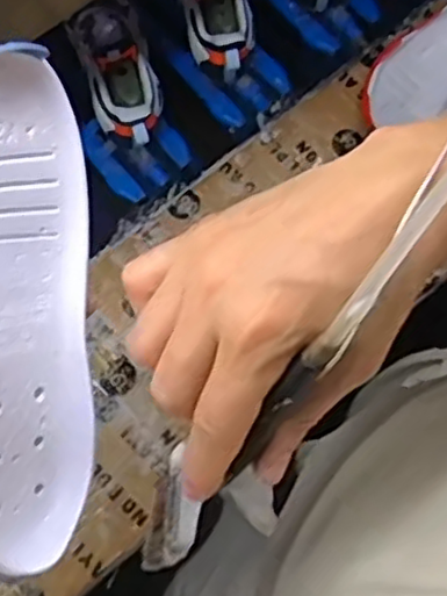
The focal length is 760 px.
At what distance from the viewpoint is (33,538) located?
34.6 cm

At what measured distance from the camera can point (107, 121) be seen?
73.2cm

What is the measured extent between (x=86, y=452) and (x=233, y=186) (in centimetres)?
41.7

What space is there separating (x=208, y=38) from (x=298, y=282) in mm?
528

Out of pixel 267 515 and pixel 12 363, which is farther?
pixel 267 515

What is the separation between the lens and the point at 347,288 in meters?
0.265

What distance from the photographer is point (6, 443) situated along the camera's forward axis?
34.0cm

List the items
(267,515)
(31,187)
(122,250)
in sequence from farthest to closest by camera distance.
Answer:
(122,250) > (267,515) > (31,187)

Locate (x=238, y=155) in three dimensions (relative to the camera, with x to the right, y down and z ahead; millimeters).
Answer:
(15, -142, 740)

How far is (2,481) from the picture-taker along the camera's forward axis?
1.129 ft

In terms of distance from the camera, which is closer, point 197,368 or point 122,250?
point 197,368

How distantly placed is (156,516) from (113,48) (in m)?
0.469

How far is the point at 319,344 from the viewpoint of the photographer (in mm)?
257

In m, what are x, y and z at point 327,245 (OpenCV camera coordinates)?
(0.037, -0.019, 0.270)

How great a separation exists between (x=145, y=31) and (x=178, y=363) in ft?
1.939

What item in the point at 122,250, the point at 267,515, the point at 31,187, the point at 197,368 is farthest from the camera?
the point at 122,250

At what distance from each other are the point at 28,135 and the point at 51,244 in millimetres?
53

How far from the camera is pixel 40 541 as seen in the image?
34.7 centimetres

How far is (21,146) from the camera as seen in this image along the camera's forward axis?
322 mm

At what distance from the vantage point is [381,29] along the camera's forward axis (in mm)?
835

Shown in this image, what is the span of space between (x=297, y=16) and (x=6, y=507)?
640 mm

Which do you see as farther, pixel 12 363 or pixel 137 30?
pixel 137 30

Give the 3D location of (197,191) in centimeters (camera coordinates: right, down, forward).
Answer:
(-2.5, -10.6, 73.8)
